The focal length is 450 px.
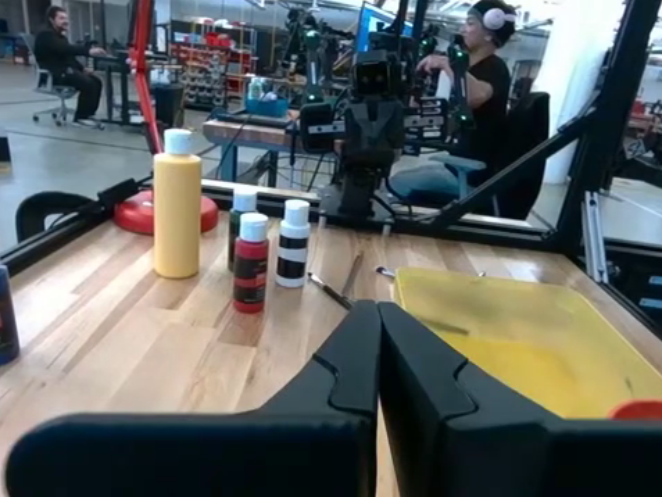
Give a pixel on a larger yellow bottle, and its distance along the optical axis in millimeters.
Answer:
(178, 203), 496 millimeters

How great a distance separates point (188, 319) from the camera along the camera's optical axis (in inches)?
17.77

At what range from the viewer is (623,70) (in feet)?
2.168

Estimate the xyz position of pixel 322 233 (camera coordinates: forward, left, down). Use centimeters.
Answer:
(73.2, 1.4, -2.3)

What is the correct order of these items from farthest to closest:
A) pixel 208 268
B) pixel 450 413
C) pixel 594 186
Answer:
pixel 594 186, pixel 208 268, pixel 450 413

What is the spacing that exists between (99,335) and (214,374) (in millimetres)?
120

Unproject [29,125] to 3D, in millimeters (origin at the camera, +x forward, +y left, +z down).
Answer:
(5043, 3379, -1377)

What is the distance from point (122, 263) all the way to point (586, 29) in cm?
467.2

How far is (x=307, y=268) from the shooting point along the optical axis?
1.968 ft

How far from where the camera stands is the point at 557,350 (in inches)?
18.29

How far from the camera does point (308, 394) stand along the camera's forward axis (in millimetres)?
63

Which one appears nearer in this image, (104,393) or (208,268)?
(104,393)

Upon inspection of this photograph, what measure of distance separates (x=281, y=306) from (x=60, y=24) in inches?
203.26

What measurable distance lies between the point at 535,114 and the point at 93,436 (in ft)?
7.234

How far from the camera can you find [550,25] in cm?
406.0

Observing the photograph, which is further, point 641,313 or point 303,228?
point 641,313

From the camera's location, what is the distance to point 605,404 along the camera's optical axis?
0.375 metres

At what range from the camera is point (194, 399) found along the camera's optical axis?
1.151 ft
